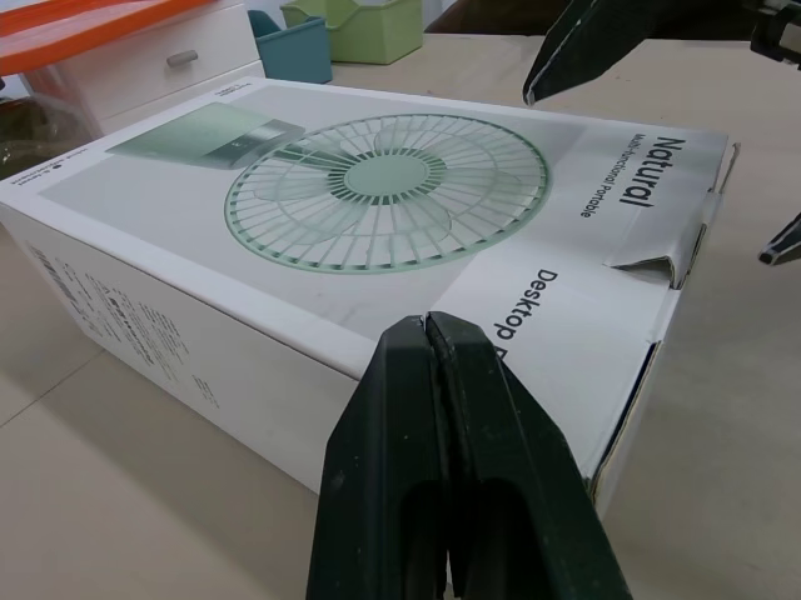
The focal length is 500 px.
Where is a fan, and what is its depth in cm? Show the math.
Position in the image: (396, 193)
Edge pixels: (225, 214), (547, 174)
Size in the image = sqrt((547 - 225)^2 + (214 - 174)^2) = 324 px
Actual size: about 9.9 cm
Distance from the camera = focal length * actual size / size in the image = 500 * 9.9 / 324 = 15.3 cm
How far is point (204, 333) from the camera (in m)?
0.14
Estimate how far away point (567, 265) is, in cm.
11.9
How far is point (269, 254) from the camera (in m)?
0.13
